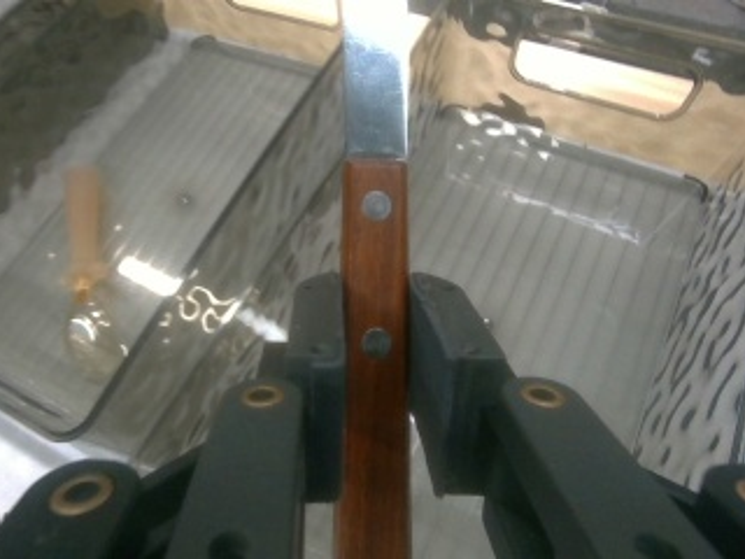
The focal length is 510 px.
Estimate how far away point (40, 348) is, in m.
0.26
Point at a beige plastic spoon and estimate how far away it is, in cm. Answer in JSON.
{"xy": [96, 345], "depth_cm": 25.5}
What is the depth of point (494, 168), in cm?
28.1
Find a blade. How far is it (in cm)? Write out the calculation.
Pixel: (375, 45)
Edge pixels: (345, 79), (406, 79)
Span in pixels = 406 - 345 = 61 px
Real span ~ 1.1 cm
Distance from the camera = focal length * real span / span in pixels = 510 * 1.1 / 61 = 9.2 cm
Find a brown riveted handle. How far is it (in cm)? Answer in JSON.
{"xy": [373, 506], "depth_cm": 8.4}
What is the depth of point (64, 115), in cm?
28.7
